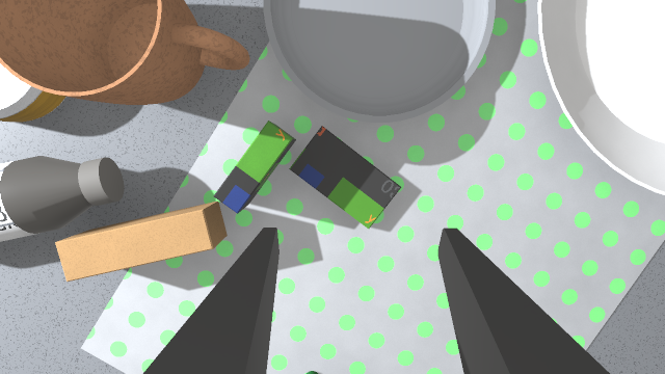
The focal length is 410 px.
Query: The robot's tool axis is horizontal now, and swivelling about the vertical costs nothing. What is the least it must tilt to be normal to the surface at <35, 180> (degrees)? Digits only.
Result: 57
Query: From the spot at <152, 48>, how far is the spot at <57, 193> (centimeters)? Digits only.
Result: 12.8
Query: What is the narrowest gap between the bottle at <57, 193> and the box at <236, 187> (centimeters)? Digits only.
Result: 6.8
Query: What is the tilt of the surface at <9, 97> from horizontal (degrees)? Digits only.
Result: 0
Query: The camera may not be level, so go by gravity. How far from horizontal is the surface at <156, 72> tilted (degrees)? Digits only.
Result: 89
